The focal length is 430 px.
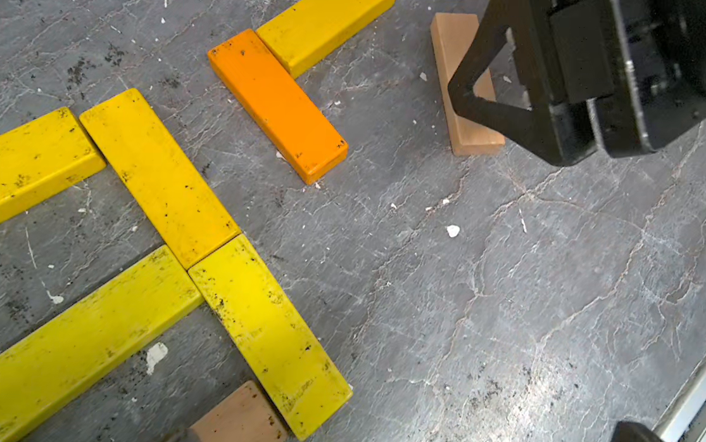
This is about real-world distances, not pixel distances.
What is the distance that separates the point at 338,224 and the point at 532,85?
123mm

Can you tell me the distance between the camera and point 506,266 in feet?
0.778

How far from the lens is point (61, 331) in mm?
196

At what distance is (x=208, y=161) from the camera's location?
0.785 ft

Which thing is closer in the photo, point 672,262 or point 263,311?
point 263,311

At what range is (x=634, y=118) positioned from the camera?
120 millimetres

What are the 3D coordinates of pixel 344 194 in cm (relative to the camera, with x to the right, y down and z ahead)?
(-0.3, -1.4, 24.1)

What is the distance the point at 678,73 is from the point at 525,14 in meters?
0.053

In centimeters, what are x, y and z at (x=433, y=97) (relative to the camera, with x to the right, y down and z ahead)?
(5.3, -7.4, 26.6)

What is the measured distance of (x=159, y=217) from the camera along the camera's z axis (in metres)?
0.213

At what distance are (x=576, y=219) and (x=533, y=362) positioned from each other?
0.089m

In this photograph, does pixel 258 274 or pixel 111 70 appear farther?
pixel 111 70

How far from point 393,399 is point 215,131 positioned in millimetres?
164

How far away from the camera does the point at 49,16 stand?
255mm

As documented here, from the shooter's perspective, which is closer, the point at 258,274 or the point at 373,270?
the point at 258,274

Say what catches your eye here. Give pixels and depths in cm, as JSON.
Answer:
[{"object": "tan block", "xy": [237, 439], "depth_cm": 18.8}]

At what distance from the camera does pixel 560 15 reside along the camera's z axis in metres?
0.130

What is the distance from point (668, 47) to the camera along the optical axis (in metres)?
0.121
